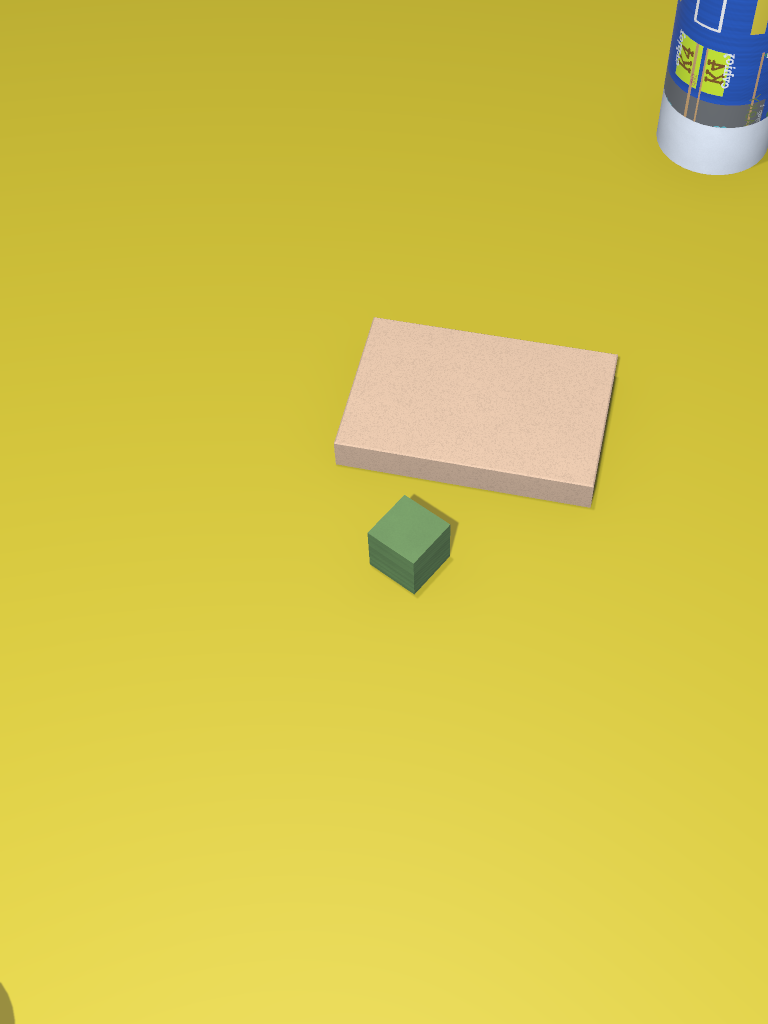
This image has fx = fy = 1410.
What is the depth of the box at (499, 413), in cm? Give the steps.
Actual span ≈ 14.8 cm
Opposite edges: (351, 388), (604, 431)
Apparent span = √((604 - 351)² + (431 - 388)²) = 257 px
Depth = focal length × actual span / apparent span = 1410 × 14.8 / 257 = 81.2 cm
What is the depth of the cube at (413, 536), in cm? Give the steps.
Actual span ≈ 4.2 cm
Opposite edges: (387, 575), (430, 512)
Apparent span = √((430 - 387)² + (575 - 512)²) = 76 px
Depth = focal length × actual span / apparent span = 1410 × 4.2 / 76 = 77.9 cm
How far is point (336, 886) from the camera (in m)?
0.676
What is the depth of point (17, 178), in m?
0.964
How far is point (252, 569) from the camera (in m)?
0.779
